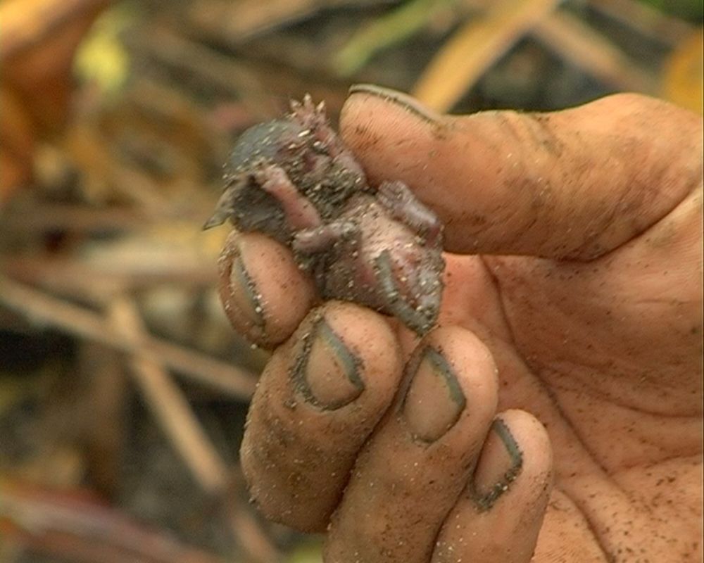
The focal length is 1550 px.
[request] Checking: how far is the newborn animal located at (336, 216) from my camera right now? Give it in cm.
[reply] 21.3 centimeters
